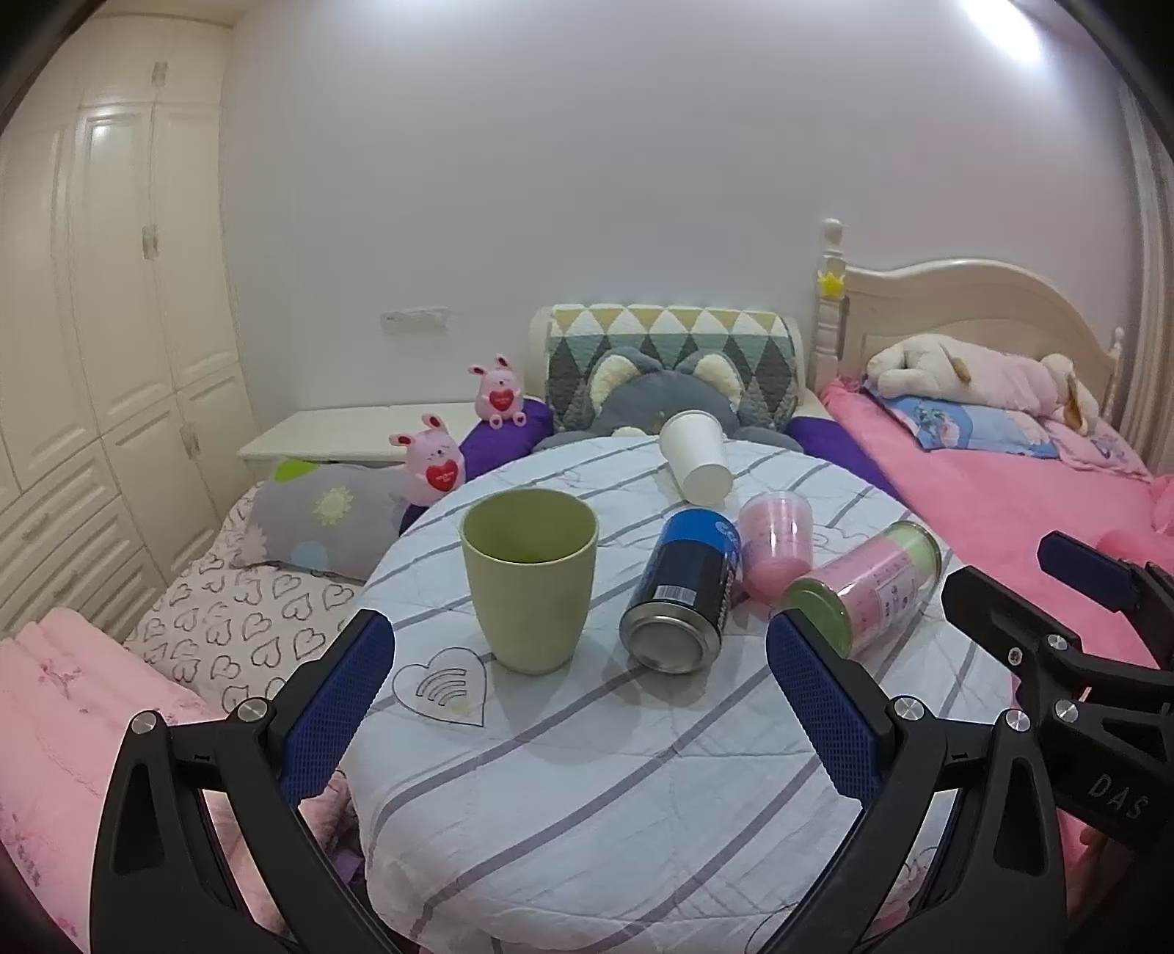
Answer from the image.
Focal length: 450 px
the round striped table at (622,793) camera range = 7.7 inches
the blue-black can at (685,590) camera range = 10.0 inches
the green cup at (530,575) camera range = 8.8 inches
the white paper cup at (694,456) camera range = 16.9 inches
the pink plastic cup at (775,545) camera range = 11.8 inches
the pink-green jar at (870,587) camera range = 9.3 inches
